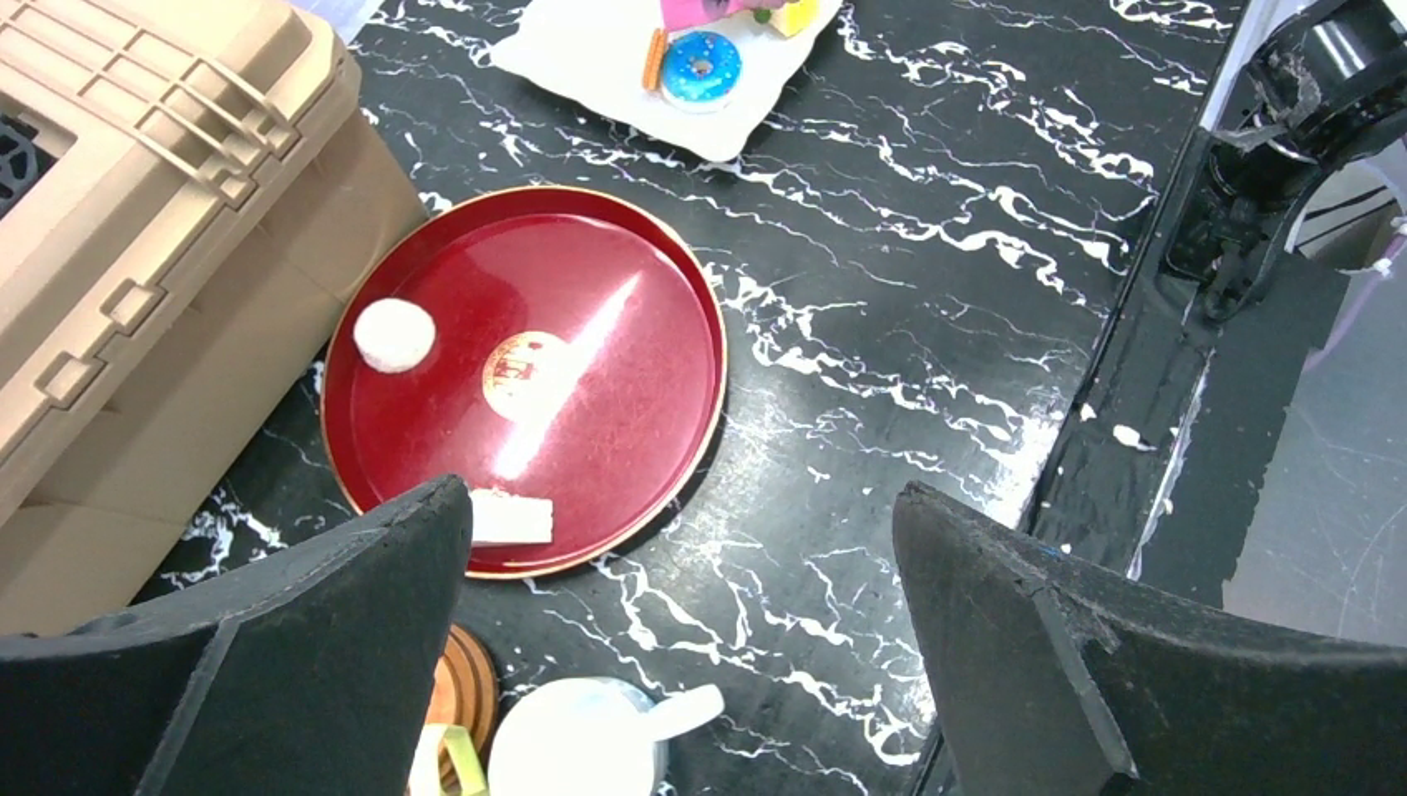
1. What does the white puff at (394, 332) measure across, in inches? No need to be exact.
2 inches.
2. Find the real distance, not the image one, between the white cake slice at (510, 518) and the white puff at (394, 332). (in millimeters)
171 millimeters.
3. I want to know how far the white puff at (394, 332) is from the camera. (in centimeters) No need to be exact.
53 centimeters.
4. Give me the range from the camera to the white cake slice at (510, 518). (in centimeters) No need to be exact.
48 centimeters.
